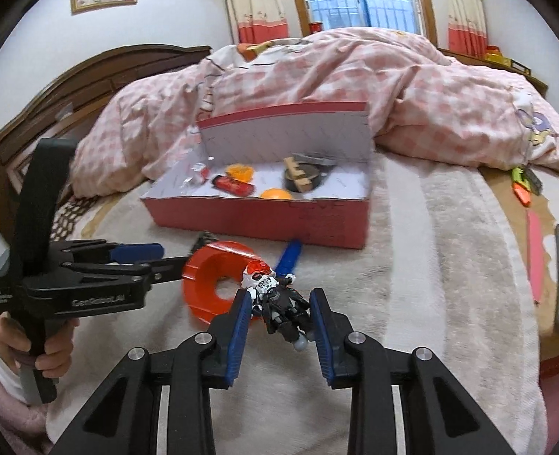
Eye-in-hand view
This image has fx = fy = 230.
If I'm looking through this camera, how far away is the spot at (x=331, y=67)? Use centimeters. Approx. 27.6 cm
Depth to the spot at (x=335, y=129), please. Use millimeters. Approx. 281 mm
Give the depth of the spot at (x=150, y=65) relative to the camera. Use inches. Approx. 41.8 in
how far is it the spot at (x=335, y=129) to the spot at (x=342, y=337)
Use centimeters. Approx. 27.3 cm
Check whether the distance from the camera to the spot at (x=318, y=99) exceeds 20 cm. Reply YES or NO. YES
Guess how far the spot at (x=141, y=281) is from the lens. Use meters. Approx. 0.115 m
